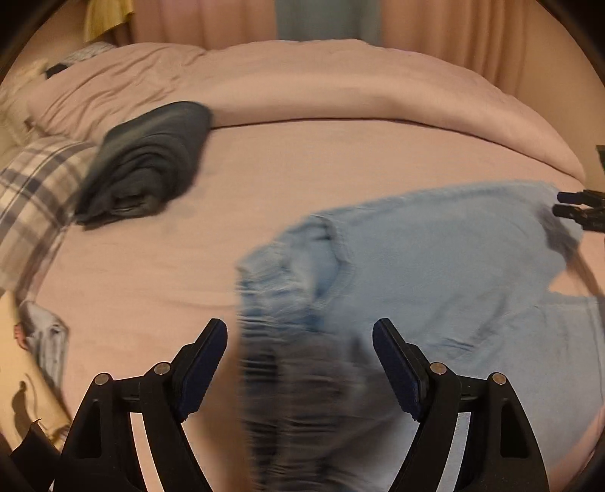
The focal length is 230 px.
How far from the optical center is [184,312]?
0.179 meters

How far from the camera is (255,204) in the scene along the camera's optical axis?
0.801 feet

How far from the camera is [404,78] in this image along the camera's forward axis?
0.330 metres

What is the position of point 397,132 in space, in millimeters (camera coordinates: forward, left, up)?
(333, -165, 211)

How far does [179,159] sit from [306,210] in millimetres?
163

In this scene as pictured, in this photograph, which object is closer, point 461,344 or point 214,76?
point 461,344

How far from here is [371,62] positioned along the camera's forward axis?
0.453 m

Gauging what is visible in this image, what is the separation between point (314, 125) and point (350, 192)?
18.0 centimetres

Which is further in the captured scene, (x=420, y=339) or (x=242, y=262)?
(x=242, y=262)

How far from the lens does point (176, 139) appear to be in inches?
8.95

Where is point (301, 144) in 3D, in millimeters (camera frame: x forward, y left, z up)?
(311, -1, 162)

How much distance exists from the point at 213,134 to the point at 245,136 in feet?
0.227

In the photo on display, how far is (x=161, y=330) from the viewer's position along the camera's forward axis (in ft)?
0.554

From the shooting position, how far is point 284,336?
0.490 ft

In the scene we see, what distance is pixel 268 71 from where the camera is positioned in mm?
364

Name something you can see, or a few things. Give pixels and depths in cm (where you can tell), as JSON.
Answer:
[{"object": "rolled dark grey garment", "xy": [147, 163], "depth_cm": 21.1}, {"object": "pink bed sheet", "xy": [303, 170], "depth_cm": 27.4}, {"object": "thick pink duvet", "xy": [321, 83], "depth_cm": 32.0}, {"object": "plaid pillow", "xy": [34, 204]}]

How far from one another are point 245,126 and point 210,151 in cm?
8.8
